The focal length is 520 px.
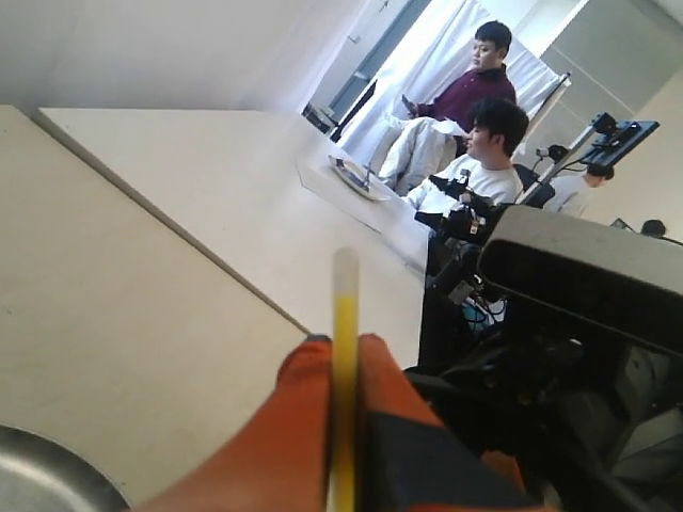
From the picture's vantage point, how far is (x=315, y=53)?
1819 mm

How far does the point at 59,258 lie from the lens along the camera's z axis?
0.584 metres

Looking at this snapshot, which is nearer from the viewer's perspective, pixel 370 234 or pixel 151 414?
pixel 151 414

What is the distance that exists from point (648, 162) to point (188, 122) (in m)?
4.360

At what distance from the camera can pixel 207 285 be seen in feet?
2.404

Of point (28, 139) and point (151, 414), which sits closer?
point (151, 414)

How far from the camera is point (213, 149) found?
117.5 centimetres

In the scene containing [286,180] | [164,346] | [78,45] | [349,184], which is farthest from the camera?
[349,184]

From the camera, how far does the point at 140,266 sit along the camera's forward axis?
67.0cm

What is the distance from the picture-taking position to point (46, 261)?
567 mm

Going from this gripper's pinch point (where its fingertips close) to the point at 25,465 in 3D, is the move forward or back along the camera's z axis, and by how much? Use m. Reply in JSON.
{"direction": "forward", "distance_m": 0.259}

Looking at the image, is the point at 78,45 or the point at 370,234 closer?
the point at 78,45

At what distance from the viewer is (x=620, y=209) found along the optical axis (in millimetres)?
4486

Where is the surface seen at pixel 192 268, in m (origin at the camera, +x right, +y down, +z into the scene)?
(-0.208, 0.051, 0.743)

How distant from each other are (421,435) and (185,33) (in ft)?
3.727

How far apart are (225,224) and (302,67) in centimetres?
107.4

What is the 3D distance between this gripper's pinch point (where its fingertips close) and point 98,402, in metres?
0.427

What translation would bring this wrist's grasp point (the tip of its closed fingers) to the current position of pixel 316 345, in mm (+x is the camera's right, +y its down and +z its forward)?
(-6, -9, -12)

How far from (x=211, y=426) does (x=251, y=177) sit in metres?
0.742

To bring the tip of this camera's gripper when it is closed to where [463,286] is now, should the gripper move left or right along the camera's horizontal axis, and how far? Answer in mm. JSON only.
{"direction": "right", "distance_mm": 323}

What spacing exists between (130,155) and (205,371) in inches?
17.58

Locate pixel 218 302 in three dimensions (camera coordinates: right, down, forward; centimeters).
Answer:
(-16.6, 9.6, 71.7)

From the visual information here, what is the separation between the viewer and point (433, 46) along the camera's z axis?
3696mm

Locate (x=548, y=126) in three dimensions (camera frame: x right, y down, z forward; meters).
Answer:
(1.841, -0.937, 4.680)

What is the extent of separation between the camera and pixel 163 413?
1.661 ft

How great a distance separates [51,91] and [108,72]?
0.116 metres

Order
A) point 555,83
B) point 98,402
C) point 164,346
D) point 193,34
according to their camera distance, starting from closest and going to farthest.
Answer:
point 98,402 < point 164,346 < point 193,34 < point 555,83
